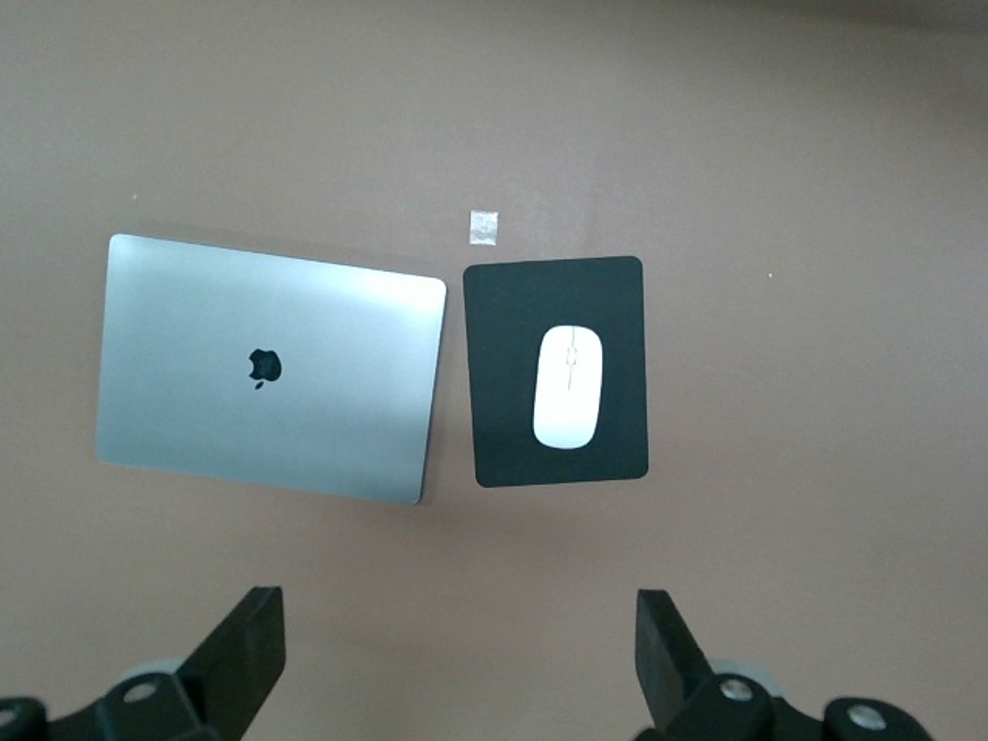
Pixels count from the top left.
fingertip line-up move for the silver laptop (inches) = 8 to the left, 1 up
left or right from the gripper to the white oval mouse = right
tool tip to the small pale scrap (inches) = 17
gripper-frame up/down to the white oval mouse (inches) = 2 up
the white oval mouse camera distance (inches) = 22
